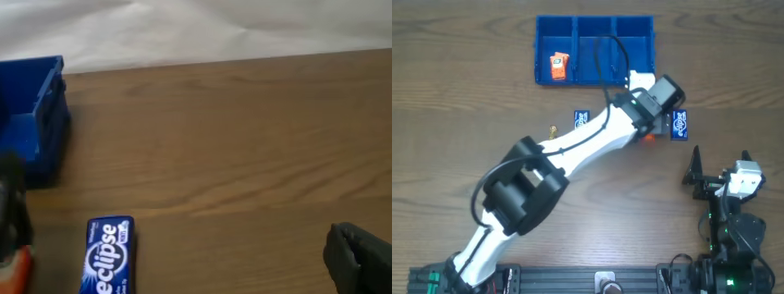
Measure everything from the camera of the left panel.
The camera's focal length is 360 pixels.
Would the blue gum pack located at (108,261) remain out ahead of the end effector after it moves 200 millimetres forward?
No.

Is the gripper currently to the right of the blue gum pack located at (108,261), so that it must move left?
Yes.

